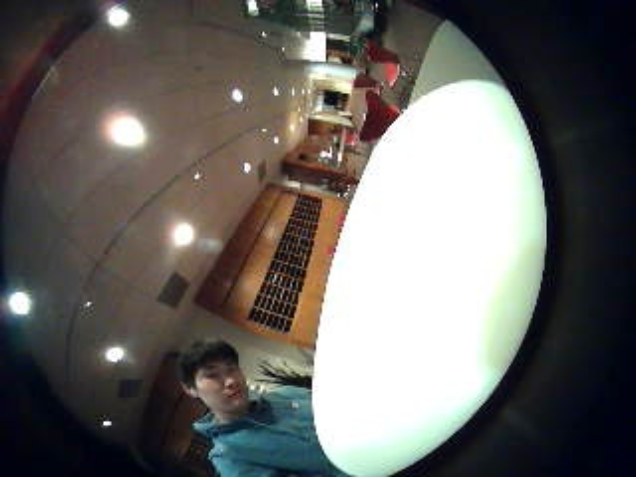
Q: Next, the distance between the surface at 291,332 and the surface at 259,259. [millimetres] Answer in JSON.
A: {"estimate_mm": 1804}
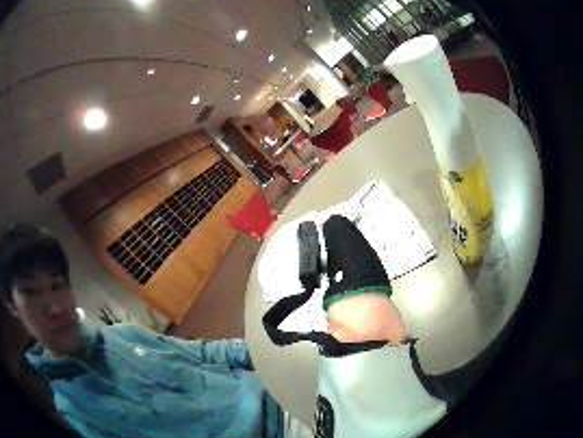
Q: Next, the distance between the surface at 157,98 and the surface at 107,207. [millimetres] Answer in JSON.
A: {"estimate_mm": 2174}
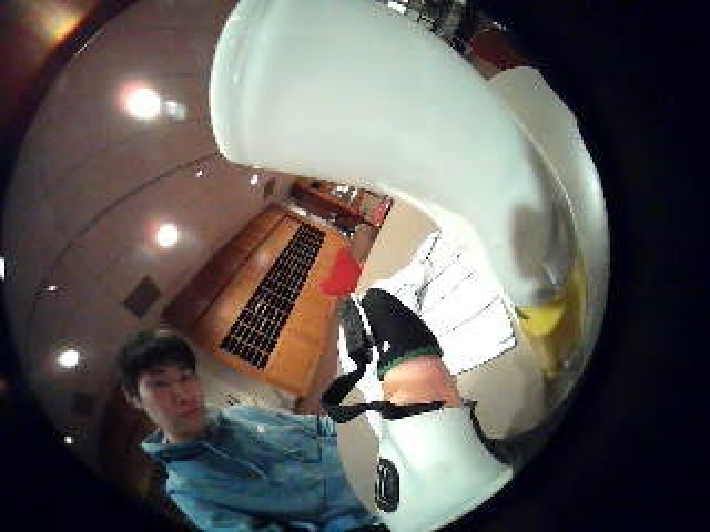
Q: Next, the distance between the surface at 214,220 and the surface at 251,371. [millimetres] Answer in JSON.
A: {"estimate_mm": 2907}
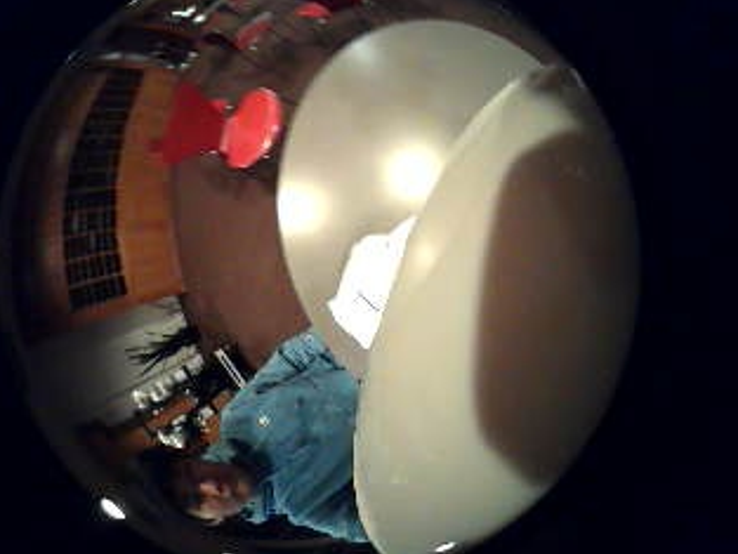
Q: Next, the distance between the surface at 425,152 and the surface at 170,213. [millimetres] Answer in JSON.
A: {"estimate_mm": 3291}
